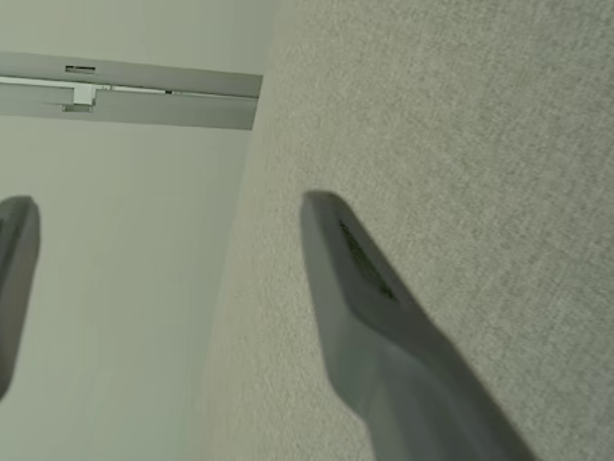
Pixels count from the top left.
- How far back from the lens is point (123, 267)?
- 840 mm
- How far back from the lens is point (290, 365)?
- 341 mm
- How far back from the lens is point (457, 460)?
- 73 mm
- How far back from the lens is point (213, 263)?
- 874 mm
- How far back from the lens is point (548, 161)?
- 186 mm
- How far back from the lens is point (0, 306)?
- 79 mm
